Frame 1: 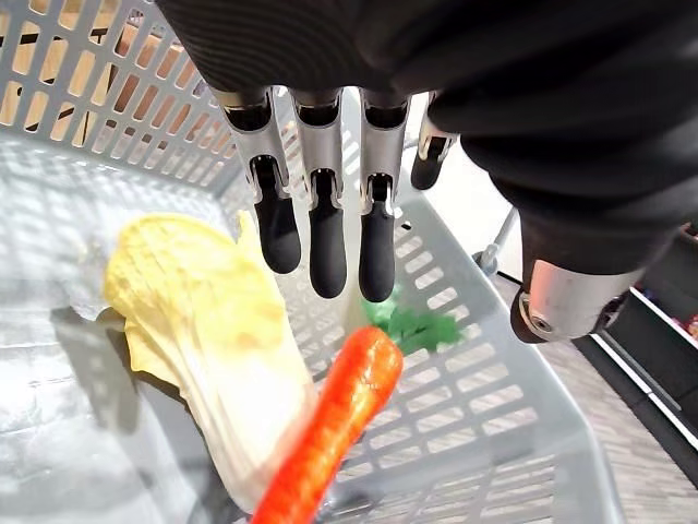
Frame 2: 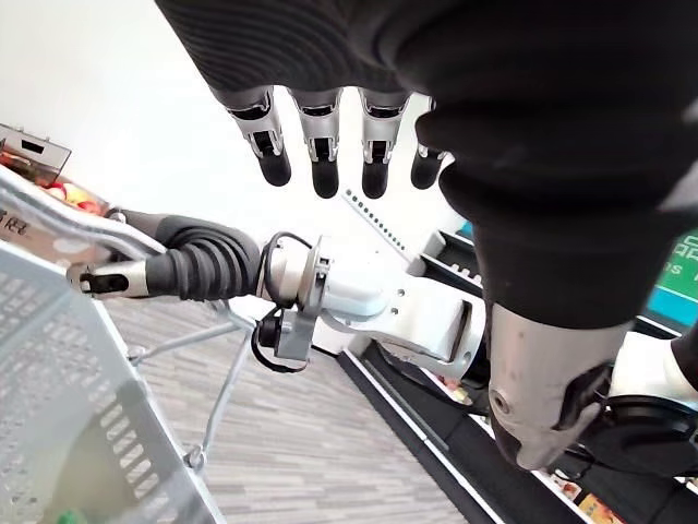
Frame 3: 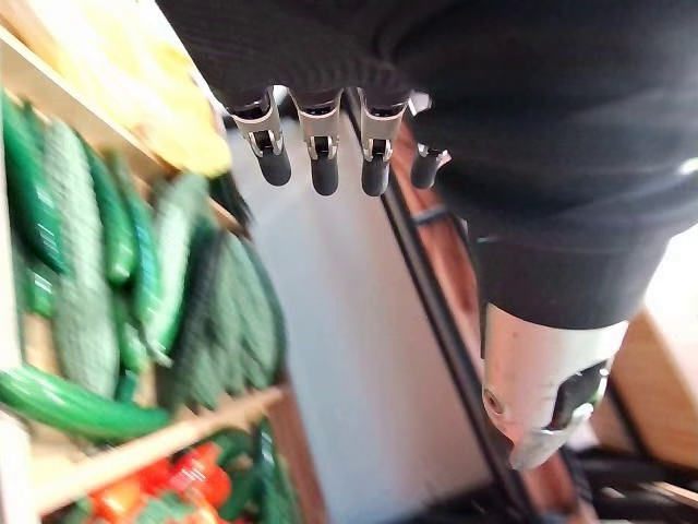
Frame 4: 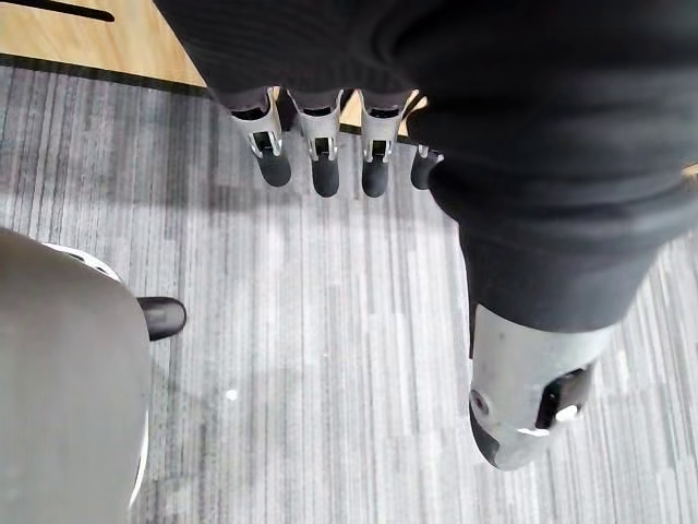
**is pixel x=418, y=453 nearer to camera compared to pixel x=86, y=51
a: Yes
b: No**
b

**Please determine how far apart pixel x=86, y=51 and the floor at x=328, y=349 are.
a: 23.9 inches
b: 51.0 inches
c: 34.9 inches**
a

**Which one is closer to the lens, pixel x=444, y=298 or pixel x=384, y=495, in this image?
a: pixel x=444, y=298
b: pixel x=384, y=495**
b

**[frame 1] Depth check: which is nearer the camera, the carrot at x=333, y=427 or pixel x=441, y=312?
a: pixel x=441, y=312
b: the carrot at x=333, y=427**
b

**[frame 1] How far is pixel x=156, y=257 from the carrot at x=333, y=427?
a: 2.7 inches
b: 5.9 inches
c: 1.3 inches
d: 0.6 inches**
b

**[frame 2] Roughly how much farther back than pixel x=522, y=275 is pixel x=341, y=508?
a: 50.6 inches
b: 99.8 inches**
a

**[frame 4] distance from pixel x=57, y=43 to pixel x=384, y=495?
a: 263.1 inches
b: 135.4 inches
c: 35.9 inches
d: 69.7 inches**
c

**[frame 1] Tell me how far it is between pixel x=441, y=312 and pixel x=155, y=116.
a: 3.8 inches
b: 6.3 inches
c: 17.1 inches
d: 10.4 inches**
d

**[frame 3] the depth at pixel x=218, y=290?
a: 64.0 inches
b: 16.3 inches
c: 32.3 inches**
b

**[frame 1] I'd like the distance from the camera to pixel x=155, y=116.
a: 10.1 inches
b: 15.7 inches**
a

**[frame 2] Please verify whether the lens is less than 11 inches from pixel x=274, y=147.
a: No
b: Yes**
b

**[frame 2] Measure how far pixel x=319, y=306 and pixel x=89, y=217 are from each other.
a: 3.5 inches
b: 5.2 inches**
b

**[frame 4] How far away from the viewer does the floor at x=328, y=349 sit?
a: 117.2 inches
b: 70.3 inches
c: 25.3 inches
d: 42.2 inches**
c

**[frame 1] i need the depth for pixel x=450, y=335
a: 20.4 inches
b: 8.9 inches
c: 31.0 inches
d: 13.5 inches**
b

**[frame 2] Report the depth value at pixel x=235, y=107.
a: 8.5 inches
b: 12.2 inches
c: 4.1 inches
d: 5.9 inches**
c

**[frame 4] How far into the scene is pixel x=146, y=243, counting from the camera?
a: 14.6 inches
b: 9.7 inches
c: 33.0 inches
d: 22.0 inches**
d

